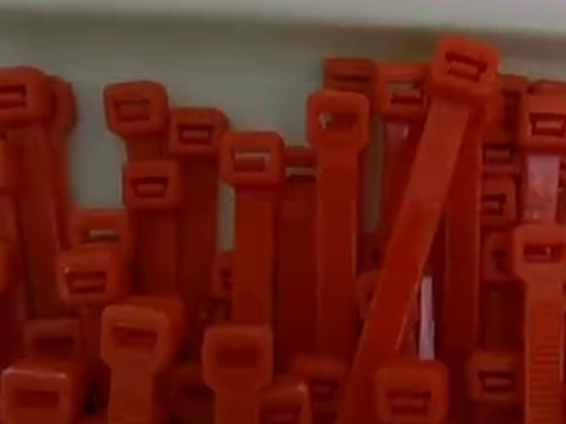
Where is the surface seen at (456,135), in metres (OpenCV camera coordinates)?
(0.025, -0.011, 0.104)

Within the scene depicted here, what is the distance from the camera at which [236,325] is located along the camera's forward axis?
4.00 inches

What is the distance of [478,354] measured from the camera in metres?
0.102

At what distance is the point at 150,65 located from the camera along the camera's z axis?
0.394ft

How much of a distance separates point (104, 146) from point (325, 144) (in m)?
0.038

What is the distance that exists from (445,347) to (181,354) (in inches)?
1.54

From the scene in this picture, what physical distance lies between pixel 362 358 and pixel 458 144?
0.034 meters

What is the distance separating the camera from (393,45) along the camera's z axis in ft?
0.374

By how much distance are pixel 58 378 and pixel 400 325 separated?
46mm

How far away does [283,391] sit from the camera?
0.100 meters

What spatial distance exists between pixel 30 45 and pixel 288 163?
46 mm

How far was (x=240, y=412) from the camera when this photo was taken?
99 mm

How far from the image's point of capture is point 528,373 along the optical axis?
9.8 cm

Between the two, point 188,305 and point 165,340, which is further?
point 188,305

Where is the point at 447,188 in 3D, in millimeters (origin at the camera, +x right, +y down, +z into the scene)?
(24, -3, 104)

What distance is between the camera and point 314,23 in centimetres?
11.5

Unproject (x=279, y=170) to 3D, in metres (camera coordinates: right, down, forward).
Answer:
(0.000, -0.006, 0.109)

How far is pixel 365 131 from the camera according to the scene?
0.108 meters

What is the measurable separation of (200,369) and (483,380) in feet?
0.136
